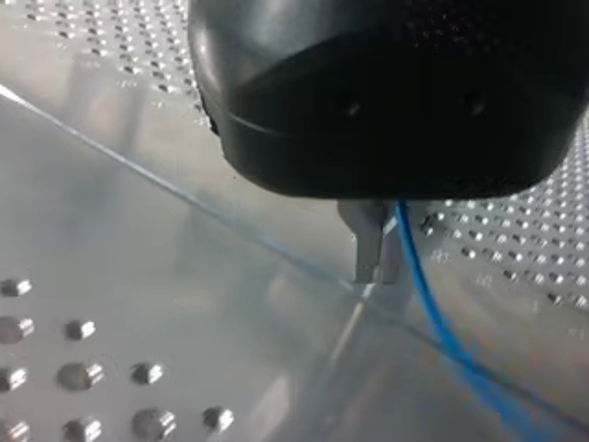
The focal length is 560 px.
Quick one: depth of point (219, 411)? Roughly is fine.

around 13 cm

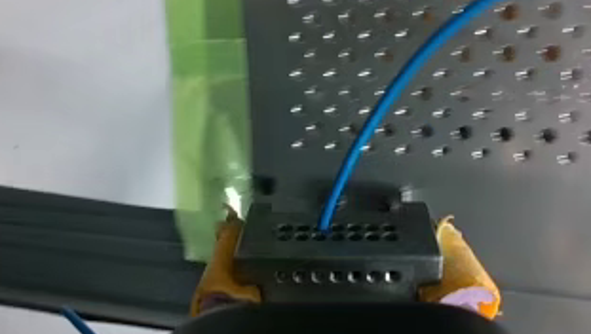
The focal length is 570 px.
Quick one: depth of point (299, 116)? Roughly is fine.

around 32 cm

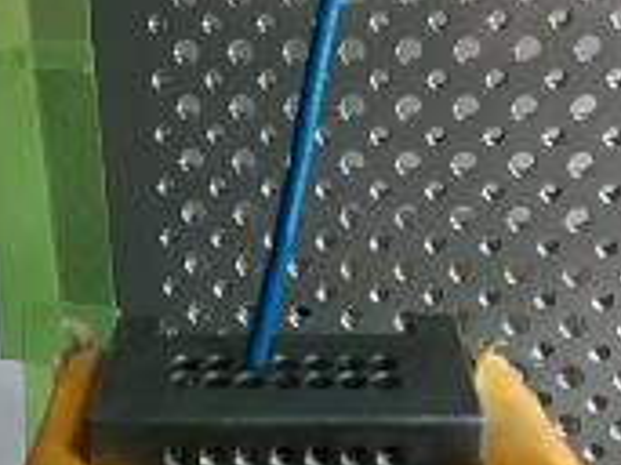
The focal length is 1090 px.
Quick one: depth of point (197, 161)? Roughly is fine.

around 40 cm

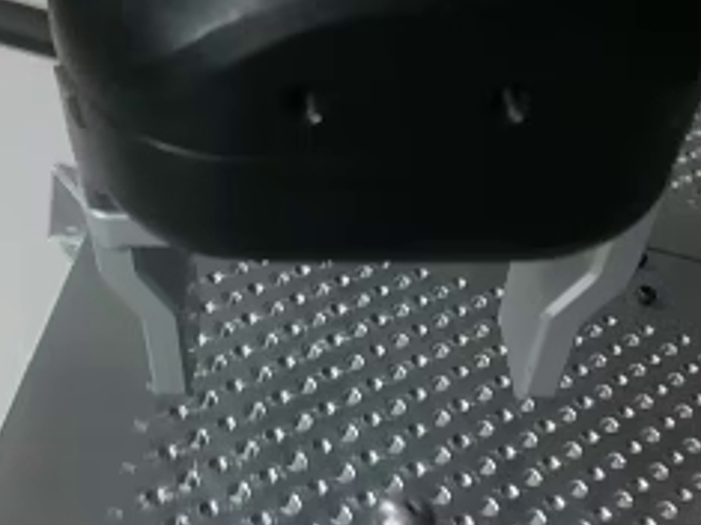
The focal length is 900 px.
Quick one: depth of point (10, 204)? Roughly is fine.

around 43 cm

